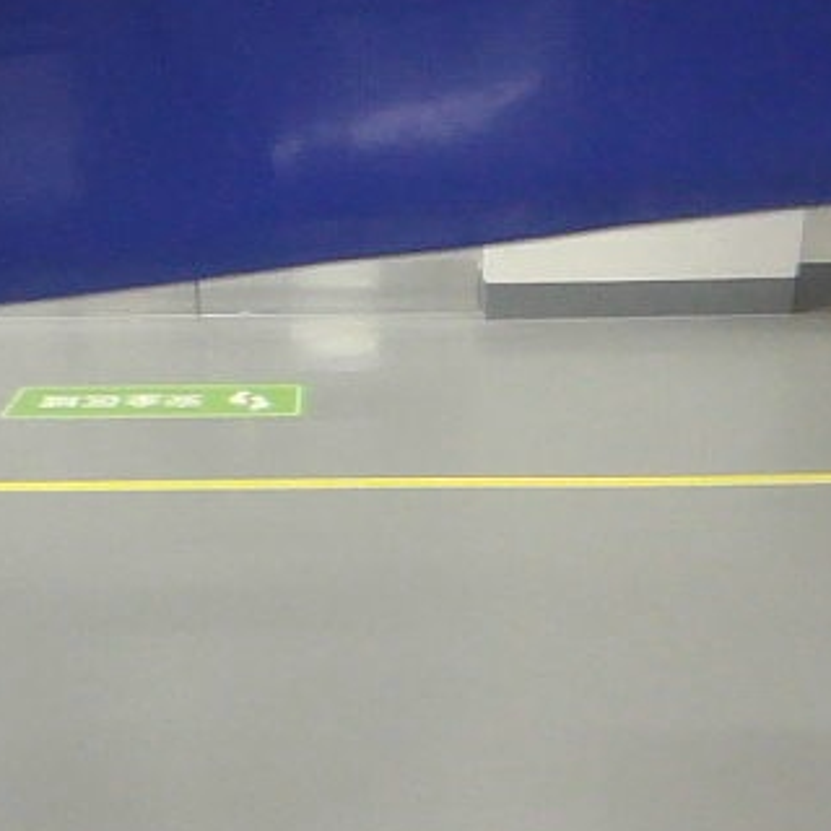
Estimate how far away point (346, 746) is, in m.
1.817
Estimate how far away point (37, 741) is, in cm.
184.1
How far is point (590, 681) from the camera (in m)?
1.924
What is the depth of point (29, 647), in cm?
208.9
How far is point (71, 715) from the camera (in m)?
1.926
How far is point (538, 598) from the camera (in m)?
2.261
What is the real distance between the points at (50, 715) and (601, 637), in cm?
87.1
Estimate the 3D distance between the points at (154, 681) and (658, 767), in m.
0.755
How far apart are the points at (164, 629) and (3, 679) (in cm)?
26.2
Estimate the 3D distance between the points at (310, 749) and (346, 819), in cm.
19.8
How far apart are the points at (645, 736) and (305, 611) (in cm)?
64.9
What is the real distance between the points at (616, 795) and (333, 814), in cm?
37.1
